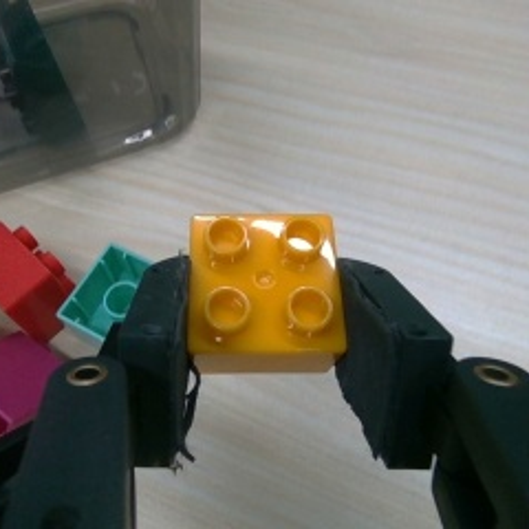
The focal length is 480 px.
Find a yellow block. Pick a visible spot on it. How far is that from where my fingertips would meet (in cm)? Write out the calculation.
Where the fingertips would meet: at (259, 292), depth ≈ 11.2 cm
Yellow block: at (265, 325), depth ≈ 9.4 cm
Ahead = object depth − fingertip depth = 9.4 − 11.2 = -1.8 cm
Right of the fingertips ≈ 0.0 cm
Down from the fingertips ≈ 0.5 cm
Straight-line distance = √(ahead² + right² + down²) = √((-1.8)² + 0.0² + 0.5²) = 1.9 cm
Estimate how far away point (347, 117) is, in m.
0.22
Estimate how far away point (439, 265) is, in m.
0.18
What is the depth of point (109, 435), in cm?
5.7
